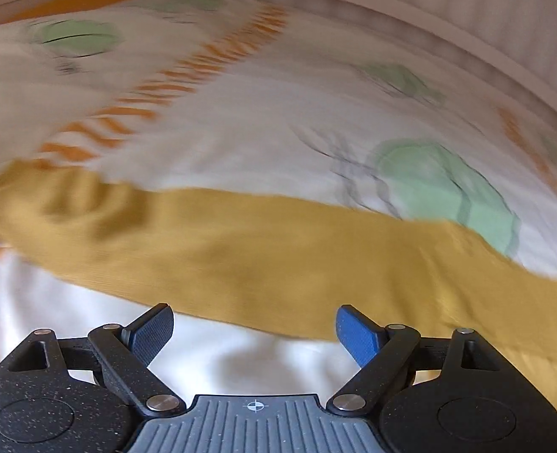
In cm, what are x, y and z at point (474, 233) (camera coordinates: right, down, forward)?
(23.0, 0.6, 31.9)

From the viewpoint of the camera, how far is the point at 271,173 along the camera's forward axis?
31.6 cm

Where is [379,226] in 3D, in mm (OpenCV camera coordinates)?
(96, -1, 289)

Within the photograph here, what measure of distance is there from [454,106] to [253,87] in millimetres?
559

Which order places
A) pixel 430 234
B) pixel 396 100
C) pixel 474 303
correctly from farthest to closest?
pixel 396 100 → pixel 430 234 → pixel 474 303

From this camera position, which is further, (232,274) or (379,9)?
(379,9)

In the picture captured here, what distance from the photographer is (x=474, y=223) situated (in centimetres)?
35.2

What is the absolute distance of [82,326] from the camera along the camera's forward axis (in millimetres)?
157

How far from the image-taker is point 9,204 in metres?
0.200

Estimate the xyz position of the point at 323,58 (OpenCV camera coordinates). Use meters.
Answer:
(0.118, -0.410, 0.691)

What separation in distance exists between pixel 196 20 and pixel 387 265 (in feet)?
2.108

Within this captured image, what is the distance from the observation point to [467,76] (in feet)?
2.764

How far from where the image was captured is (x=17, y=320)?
0.140 meters

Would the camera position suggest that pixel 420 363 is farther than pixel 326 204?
No

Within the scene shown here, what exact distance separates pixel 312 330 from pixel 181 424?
0.511 ft

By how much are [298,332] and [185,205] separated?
0.135 metres

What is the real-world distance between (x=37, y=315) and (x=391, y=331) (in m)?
0.197

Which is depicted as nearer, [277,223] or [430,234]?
[277,223]

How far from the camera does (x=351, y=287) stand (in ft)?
0.760

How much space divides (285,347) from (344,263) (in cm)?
8.8

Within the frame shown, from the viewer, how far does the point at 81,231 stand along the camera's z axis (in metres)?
0.199

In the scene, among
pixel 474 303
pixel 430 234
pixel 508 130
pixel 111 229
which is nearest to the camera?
pixel 111 229

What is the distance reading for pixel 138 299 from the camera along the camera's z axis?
0.593 feet
